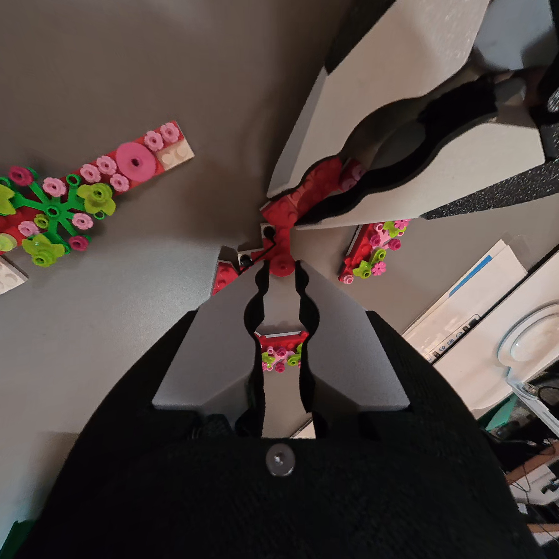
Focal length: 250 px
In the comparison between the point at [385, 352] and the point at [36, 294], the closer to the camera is the point at [385, 352].
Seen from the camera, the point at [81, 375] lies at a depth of 17.8cm.
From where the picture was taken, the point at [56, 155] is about 11.8cm away.
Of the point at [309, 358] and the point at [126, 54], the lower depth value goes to the point at [309, 358].
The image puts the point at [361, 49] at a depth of 7.5cm.
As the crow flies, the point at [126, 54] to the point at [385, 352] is 15.3cm.
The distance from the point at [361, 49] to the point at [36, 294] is 19.3cm.
